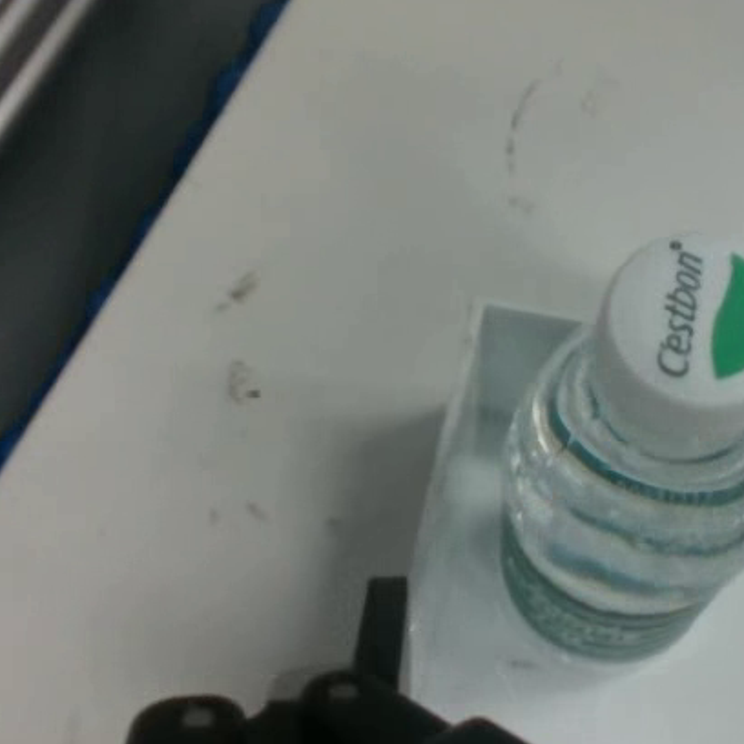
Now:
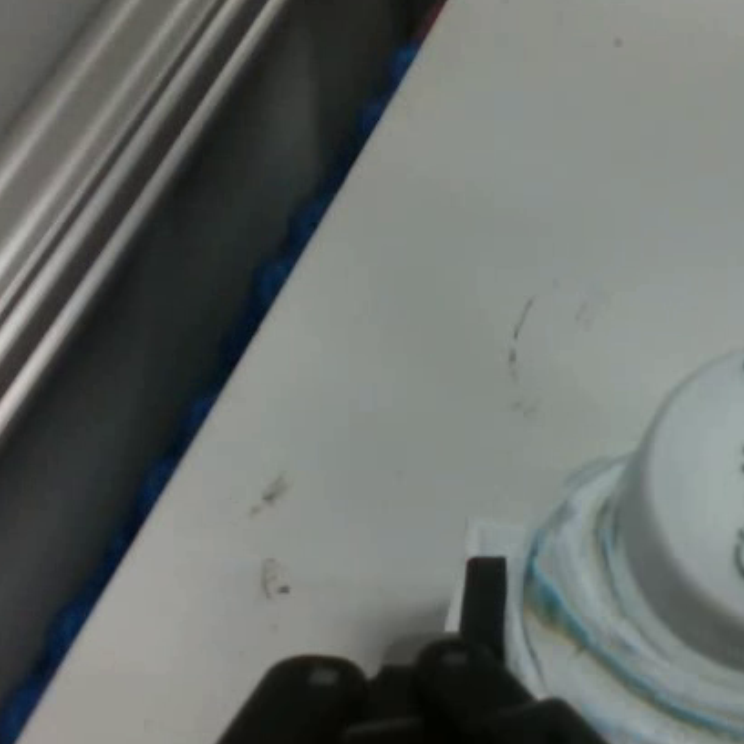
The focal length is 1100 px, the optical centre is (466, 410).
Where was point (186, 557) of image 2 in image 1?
[144, 356]
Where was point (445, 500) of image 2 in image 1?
[434, 302]
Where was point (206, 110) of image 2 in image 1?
out of view
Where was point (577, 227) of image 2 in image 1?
[582, 5]
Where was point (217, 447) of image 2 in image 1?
[177, 238]
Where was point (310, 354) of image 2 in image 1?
[281, 139]
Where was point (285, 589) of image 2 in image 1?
[255, 394]
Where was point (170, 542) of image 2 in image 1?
[125, 340]
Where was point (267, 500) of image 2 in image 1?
[235, 297]
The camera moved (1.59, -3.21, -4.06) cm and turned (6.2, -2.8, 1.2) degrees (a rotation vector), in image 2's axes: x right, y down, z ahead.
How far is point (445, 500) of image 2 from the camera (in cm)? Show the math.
In image 1: (434, 302)
Lens distortion: small
Corrected for the turn = (434, 302) rotated by (-6.2, 2.8, -1.2) degrees = (487, 422)
Parallax in y = 422 - 500 = -78 px
Pixels from centre = 422 - 410 = 12 px
Depth = (focal length · move down - pixels from centre · move ahead) / parallax = (1100 · (-3.21) - 12 · (-4.06)) / (-78) = (-3531 - (-48.72)) / (-78) = -3482.28 / (-78) = 44.6 cm
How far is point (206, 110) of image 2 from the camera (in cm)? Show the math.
In image 1: out of view, so can't triangulate
Depth by eye ≈ 51.2 cm
